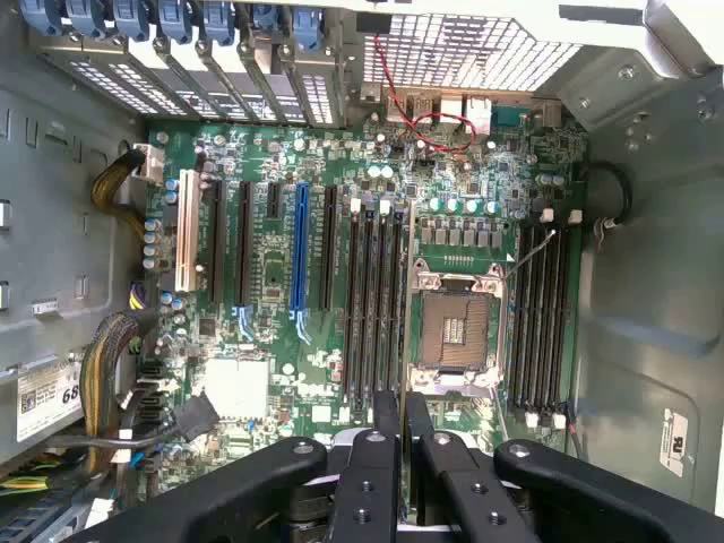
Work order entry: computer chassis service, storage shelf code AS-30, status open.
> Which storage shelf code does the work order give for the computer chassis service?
The work order gives the storage shelf code AS-30.
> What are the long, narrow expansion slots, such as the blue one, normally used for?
They are used to plug add-on cards, such as graphics or network cards, into a computer.
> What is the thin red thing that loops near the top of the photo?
A red wire
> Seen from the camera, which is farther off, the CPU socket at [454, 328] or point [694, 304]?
the CPU socket at [454, 328]
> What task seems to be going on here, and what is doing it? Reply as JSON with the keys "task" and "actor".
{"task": "working on the inside of an open desktop computer", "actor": "a black gripper"}
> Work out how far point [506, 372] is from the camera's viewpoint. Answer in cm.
around 33.1 cm
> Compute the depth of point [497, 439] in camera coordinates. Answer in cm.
around 32.9 cm
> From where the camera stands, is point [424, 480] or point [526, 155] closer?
point [424, 480]
